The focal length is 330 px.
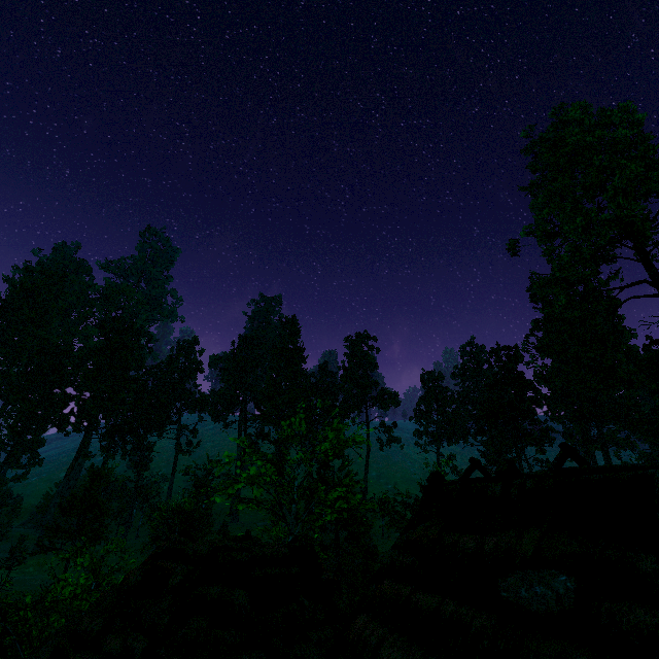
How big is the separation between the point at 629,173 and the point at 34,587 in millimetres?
61598

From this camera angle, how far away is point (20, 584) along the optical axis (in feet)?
93.1

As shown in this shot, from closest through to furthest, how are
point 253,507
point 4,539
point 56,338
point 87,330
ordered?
point 253,507 → point 4,539 → point 87,330 → point 56,338

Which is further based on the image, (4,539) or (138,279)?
(138,279)

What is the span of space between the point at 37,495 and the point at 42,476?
11538 millimetres

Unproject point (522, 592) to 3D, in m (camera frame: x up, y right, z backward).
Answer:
(-3.01, 2.21, -3.77)

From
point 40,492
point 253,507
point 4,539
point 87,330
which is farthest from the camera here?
point 40,492

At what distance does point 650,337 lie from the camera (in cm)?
3853

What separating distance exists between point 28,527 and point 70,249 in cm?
5501

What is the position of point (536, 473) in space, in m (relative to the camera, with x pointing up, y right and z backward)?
(-2.41, 3.49, -5.54)

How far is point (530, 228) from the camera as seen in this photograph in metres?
39.5

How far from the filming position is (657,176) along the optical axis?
28.0 metres

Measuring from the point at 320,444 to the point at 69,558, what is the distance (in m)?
15.1

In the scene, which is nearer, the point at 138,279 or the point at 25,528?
the point at 25,528

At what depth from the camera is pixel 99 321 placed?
65.7 metres

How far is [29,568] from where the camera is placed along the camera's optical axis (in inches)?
1341

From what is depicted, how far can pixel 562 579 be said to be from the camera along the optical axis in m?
3.61

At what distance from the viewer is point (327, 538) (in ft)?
128

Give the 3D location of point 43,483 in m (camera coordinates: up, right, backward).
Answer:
(-33.00, -61.25, -70.62)

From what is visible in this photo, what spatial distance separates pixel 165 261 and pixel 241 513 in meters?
54.2

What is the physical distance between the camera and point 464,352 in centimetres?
5747

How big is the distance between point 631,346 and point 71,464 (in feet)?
230

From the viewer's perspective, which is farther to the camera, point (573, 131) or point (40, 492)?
point (40, 492)
